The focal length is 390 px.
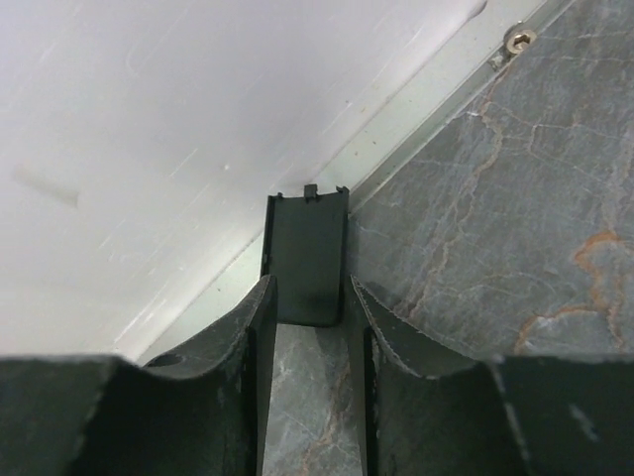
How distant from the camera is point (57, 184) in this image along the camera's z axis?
123 millimetres

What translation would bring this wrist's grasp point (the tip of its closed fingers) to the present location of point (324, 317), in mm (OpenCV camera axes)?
(6, 13, 5)

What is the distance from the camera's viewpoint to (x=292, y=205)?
6.78 inches

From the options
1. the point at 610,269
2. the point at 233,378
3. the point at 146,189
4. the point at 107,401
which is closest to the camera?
the point at 107,401

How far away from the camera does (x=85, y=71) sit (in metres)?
0.104

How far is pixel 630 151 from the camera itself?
0.400 ft

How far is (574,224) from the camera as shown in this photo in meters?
0.125

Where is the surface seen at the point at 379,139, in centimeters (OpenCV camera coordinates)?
(3.1, -4.7, 18.4)

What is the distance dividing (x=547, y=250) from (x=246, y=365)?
0.103 metres

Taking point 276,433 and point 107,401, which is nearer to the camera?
point 107,401

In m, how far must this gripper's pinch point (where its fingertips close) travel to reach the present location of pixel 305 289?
0.011

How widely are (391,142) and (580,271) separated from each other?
95 millimetres

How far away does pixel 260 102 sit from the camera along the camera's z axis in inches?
5.69

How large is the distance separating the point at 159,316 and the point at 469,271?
0.529ft

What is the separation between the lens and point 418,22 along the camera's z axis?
0.526 ft

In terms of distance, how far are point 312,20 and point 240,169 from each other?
0.209ft

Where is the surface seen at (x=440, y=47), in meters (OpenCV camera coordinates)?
(0.058, -0.089, 0.178)

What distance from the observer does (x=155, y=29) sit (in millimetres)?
106

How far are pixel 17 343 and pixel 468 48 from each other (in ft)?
0.766

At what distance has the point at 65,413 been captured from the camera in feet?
0.104

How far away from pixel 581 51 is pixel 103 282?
207mm

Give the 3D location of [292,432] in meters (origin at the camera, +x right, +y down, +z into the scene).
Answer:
(-0.009, 0.078, 0.155)

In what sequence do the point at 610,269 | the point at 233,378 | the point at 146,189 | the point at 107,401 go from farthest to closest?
1. the point at 146,189
2. the point at 610,269
3. the point at 233,378
4. the point at 107,401

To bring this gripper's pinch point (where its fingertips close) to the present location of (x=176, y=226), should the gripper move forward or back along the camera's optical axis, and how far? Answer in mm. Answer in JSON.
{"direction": "forward", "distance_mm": 19}

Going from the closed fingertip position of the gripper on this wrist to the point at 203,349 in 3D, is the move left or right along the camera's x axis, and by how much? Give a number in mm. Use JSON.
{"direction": "left", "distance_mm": 22}

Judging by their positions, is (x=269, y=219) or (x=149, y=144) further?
(x=269, y=219)

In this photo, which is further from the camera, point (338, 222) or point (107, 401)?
point (338, 222)
